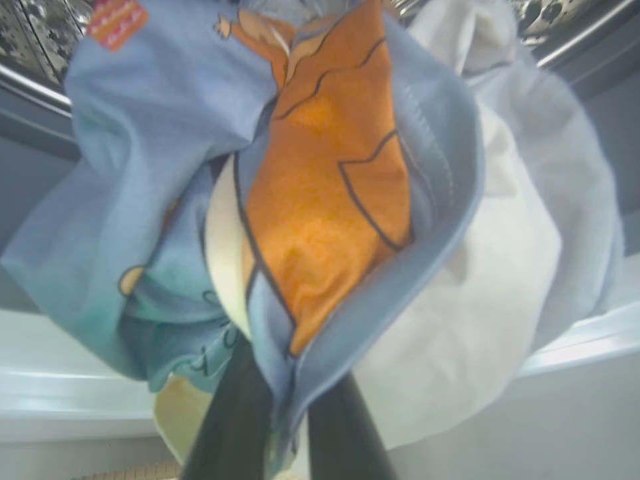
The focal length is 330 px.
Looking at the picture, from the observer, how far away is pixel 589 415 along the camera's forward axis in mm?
476

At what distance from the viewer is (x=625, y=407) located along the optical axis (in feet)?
1.646

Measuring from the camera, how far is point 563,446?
17.28 inches

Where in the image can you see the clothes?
(331, 201)

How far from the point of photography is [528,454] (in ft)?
1.374

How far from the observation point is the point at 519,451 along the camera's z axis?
41.8 centimetres

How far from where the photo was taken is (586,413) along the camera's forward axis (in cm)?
47.6
